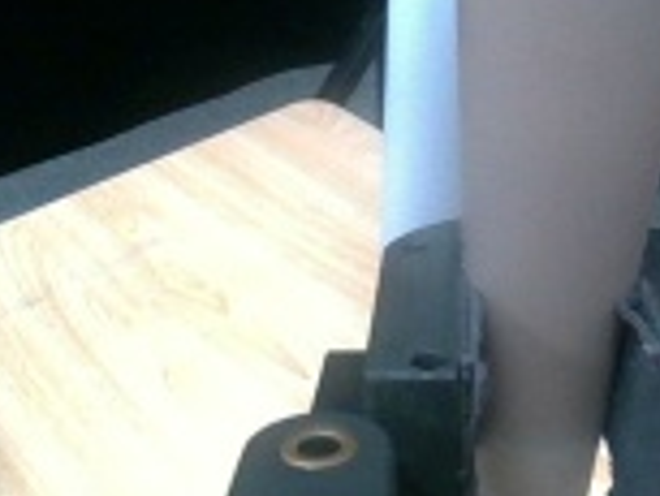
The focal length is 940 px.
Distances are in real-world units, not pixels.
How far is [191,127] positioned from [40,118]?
23.0 centimetres

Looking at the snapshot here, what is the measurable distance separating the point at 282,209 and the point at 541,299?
537mm

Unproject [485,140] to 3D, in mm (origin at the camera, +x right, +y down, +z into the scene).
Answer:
(13, -9, 77)

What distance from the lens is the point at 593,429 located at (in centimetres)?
9.3

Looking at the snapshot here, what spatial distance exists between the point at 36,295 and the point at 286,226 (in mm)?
151

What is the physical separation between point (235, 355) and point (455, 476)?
0.440m

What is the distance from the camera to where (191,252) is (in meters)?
0.582

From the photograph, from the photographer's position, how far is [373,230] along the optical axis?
0.593m

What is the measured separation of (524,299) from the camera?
8.3 centimetres

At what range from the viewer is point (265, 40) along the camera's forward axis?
1.580m

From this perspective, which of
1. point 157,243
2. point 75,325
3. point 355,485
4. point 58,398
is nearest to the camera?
point 355,485

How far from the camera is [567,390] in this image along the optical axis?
0.291 feet

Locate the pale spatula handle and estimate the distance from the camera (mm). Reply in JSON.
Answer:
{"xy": [588, 71], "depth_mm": 69}

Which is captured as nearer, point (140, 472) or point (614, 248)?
point (614, 248)

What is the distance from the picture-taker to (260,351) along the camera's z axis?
1.678ft

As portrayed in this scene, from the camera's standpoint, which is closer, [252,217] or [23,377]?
[23,377]

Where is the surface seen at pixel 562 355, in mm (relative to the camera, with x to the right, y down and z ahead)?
(22, 10, 86)

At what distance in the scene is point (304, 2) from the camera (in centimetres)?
158.2
